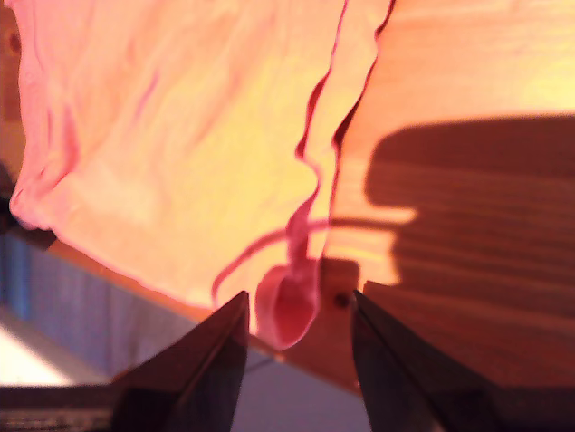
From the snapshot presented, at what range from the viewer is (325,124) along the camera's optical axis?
14.6cm

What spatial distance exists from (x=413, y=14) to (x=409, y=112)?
0.100ft

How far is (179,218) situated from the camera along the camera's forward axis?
0.636 feet

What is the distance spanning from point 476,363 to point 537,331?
0.021 meters

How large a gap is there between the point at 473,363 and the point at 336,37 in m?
0.115

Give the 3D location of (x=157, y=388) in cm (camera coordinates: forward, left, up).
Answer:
(7.0, 2.2, -2.9)

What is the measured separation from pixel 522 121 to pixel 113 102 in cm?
19.3

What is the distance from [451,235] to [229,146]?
0.096 m

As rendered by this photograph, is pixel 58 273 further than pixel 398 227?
Yes

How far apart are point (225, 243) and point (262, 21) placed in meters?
0.089

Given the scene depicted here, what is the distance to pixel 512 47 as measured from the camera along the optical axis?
115 millimetres

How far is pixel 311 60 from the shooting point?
14.5cm

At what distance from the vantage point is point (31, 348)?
1.028 feet

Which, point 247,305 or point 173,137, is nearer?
point 247,305

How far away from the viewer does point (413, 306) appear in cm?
13.9

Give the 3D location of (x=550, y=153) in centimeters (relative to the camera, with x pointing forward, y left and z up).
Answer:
(11.2, -7.1, 1.7)

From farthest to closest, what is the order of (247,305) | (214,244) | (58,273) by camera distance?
1. (58,273)
2. (214,244)
3. (247,305)

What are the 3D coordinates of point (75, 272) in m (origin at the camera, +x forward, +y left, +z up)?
(0.278, 0.141, -0.038)

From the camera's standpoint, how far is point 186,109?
18.3cm

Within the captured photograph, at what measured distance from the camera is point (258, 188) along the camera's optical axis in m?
0.165

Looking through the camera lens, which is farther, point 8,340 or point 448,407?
point 8,340

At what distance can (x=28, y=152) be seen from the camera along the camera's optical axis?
28.3 cm

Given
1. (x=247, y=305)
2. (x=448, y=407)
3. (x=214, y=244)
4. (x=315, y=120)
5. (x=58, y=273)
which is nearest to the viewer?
(x=448, y=407)
